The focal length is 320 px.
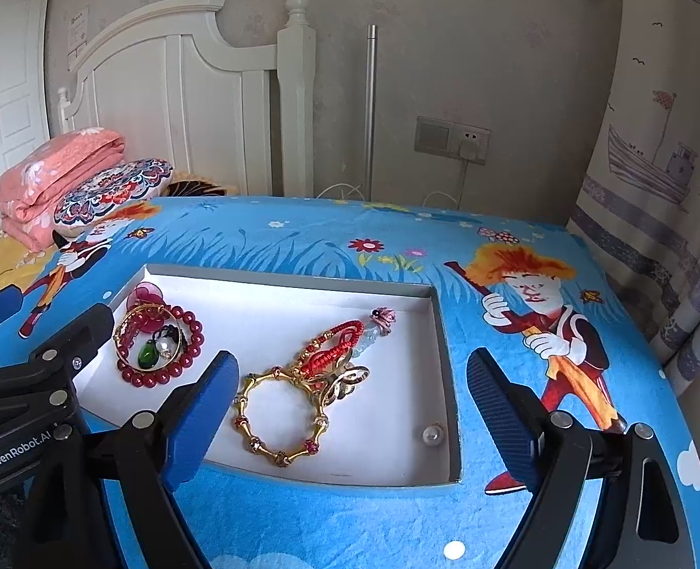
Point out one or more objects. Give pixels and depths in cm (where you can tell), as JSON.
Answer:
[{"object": "blue cartoon blanket", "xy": [352, 250], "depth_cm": 37.8}, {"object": "dark red bead bracelet", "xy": [186, 348]}, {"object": "shallow white tray", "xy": [295, 291], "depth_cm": 28.7}, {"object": "small pearl bead", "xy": [432, 435], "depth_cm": 19.2}, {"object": "gold bangle", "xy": [132, 327]}, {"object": "green pendant", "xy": [146, 356], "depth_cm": 22.3}]

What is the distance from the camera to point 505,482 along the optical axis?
0.163 m

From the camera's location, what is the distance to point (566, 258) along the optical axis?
0.389 meters

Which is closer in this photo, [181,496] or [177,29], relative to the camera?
[181,496]

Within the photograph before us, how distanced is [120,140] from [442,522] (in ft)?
4.693

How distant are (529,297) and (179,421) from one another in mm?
345

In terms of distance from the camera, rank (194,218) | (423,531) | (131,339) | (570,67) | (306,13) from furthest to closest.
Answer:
(306,13) > (570,67) > (194,218) > (131,339) > (423,531)

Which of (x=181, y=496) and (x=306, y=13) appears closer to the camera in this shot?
(x=181, y=496)

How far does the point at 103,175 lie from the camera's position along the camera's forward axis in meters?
0.696

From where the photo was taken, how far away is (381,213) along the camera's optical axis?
455 millimetres

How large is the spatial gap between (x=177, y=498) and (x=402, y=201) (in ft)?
2.604

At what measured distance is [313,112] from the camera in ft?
2.463

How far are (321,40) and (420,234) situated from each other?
603 mm

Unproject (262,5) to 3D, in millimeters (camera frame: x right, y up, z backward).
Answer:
(-242, 751, -593)

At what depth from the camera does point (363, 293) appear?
0.928 feet

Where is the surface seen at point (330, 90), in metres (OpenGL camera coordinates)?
(-0.052, 0.489, -0.700)

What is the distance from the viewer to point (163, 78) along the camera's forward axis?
2.466 ft

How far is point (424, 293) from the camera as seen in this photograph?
0.908ft
